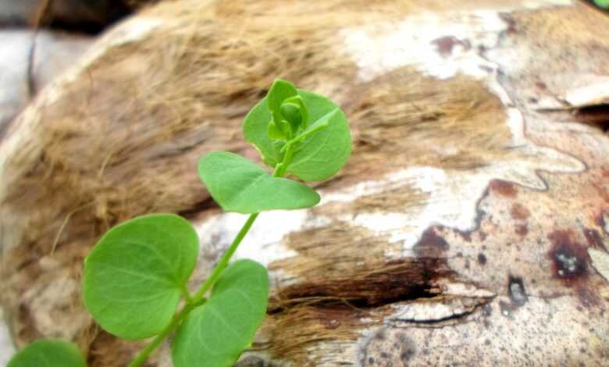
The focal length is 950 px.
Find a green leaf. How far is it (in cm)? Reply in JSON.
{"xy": [140, 273], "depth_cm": 17.2}
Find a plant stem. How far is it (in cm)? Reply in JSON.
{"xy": [225, 259], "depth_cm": 17.2}
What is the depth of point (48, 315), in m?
0.211
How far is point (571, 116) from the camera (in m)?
0.205
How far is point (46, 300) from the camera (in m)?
0.212
